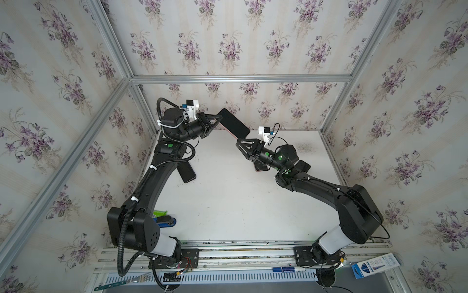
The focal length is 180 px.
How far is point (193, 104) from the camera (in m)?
0.675
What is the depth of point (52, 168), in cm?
56.6
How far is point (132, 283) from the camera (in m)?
0.697
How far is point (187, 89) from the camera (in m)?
1.089
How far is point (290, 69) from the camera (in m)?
0.987
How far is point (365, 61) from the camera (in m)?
0.898
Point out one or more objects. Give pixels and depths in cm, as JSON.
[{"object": "green ruler strip", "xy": [118, 283], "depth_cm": 68.3}, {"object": "blue white box", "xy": [363, 268], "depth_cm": 71.3}]
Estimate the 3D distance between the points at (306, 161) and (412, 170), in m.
0.465
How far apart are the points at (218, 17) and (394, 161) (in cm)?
100.4
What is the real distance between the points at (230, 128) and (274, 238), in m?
0.523
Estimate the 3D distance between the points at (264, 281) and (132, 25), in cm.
125.5
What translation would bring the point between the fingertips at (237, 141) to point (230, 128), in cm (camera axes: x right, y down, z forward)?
-2.7, -5.0, -0.9
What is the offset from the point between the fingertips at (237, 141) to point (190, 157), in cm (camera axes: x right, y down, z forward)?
-14.5, 5.5, -15.6
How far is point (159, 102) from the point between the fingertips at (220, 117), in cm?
23.4
